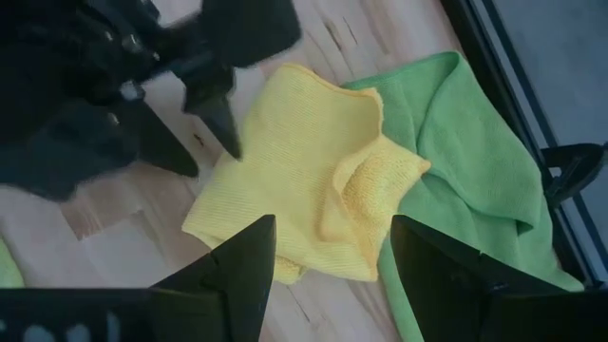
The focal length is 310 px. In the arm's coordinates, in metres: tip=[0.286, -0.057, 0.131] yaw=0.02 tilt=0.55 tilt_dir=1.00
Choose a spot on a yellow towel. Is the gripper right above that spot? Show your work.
Yellow towel: pixel (304, 180)
Going straight down, the gripper lands at: (260, 211)
Offset right in the image ≈ 0.029 m
Offset up in the image ≈ 0.023 m
Image right, in the arm's axes = (cos(yaw), sin(yaw)) = (cos(0.02), sin(0.02)) = (1.000, 0.020)
Image up, in the arm's axes = (-sin(yaw), cos(yaw)) = (-0.020, 1.000)
Move = offset right * image right + offset up * image up = 0.029 * (1.000, 0.020) + 0.023 * (-0.020, 1.000) = (0.029, 0.024) m
Target = tip + move = (0.286, -0.057) + (0.029, 0.024) = (0.315, -0.033) m
Distance to move = sqrt(0.029^2 + 0.024^2) = 0.038 m
Lined up (within 0.02 m)? 0.038 >= 0.02, so no
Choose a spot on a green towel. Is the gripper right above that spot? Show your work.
Green towel: pixel (466, 162)
Going straight down, the gripper lands at: (260, 211)
Offset right in the image ≈ 0.212 m
Offset up in the image ≈ 0.048 m
Image right, in the arm's axes = (cos(yaw), sin(yaw)) = (cos(0.02), sin(0.02)) = (1.000, 0.020)
Image up, in the arm's axes = (-sin(yaw), cos(yaw)) = (-0.020, 1.000)
Move = offset right * image right + offset up * image up = 0.212 * (1.000, 0.020) + 0.048 * (-0.020, 1.000) = (0.211, 0.052) m
Target = tip + move = (0.286, -0.057) + (0.211, 0.052) = (0.497, -0.005) m
Distance to move = sqrt(0.211^2 + 0.052^2) = 0.217 m
Lined up (within 0.02 m)? 0.217 >= 0.02, so no
